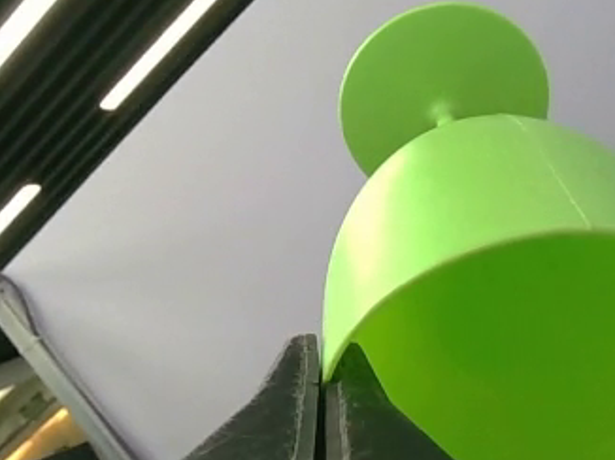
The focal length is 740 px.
Q: Depth check: is the spot at pixel (185,287) in front of the spot at pixel (183,40) from the camera's point of view? Answer yes or no.
A: Yes.
Q: camera to the spot at pixel (82,66) distance pls
A: Roughly 314.5 cm.
Q: What depth does the camera see the spot at pixel (53,421) at?
A: Roughly 517.7 cm.
Q: Quick one: depth of the spot at pixel (480,313)?
A: Roughly 17.6 cm.
Q: Can you tell how far the spot at pixel (583,106) is from the camera?
A: Roughly 79.9 cm.
Q: how far away is the spot at pixel (283,23) from the camera in this shot
A: Roughly 89.3 cm.
Q: Quick check: how far is the spot at pixel (185,287) from the spot at pixel (82,66)?
A: Roughly 242.8 cm.
